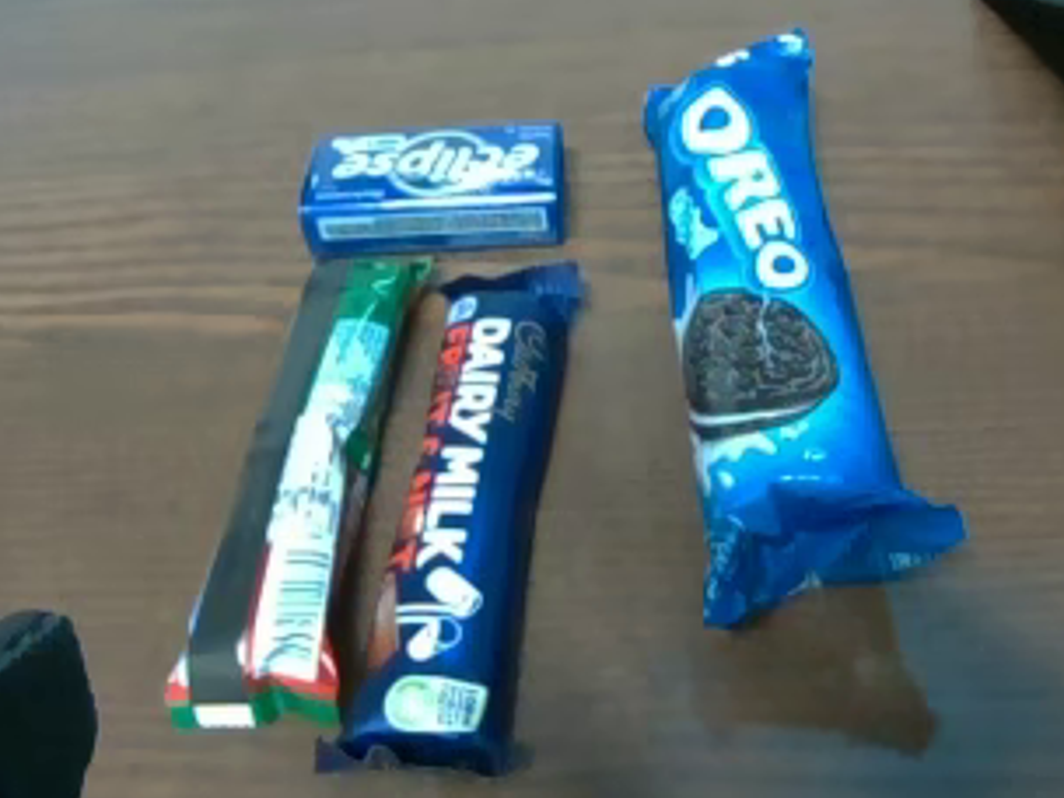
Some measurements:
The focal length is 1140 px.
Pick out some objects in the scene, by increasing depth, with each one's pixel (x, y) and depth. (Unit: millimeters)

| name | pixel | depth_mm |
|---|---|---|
| blue Oreo cookie pack | [803, 488] | 228 |
| green and black snack bar | [257, 645] | 237 |
| blue eclipse mint box | [502, 183] | 334 |

